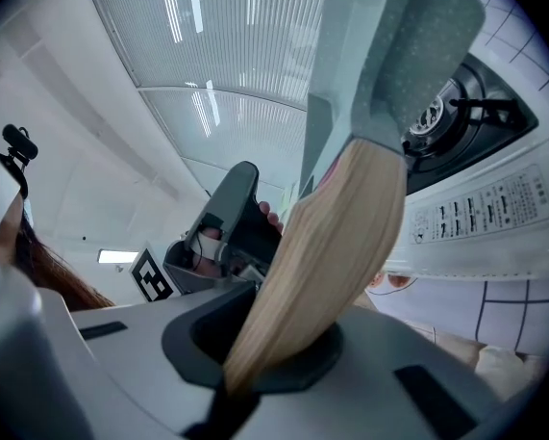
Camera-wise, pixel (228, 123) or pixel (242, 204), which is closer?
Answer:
Pixel (242, 204).
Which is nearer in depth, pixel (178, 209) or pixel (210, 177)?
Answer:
Pixel (210, 177).
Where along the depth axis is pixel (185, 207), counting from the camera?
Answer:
3409 mm.
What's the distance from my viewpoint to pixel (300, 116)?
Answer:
796 mm.
